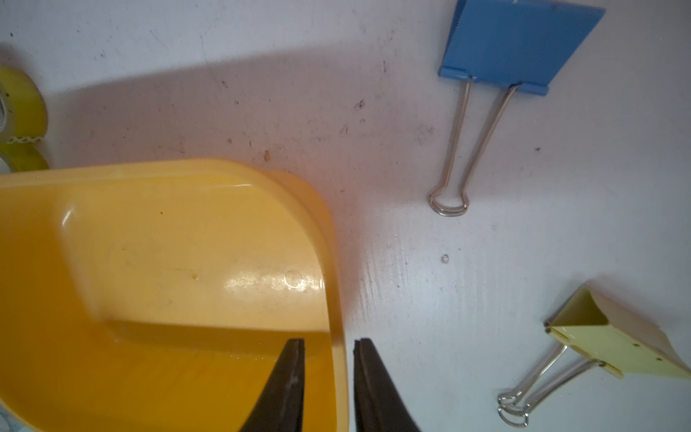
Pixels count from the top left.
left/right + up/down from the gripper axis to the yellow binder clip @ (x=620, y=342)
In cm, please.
Right: 15.0cm; down: 2.6cm
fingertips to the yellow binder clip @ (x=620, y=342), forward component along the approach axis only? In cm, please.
2.5cm
